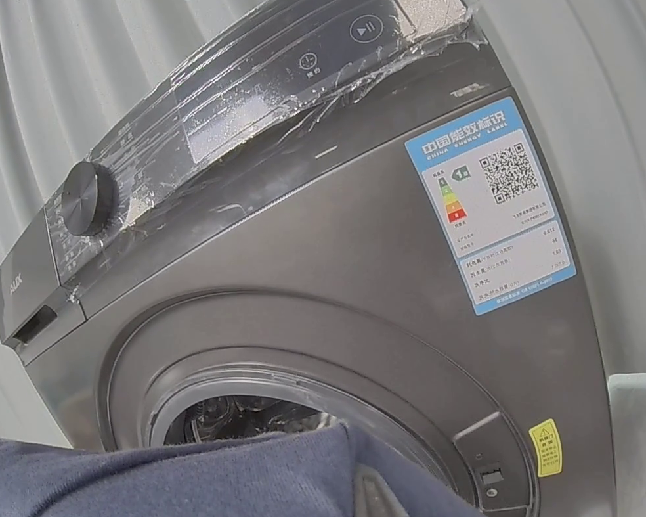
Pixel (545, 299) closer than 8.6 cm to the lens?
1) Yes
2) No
2
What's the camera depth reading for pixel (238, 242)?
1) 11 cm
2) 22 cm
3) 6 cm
2
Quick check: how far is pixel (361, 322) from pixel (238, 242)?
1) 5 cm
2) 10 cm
2
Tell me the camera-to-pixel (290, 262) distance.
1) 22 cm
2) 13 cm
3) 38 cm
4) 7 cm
1
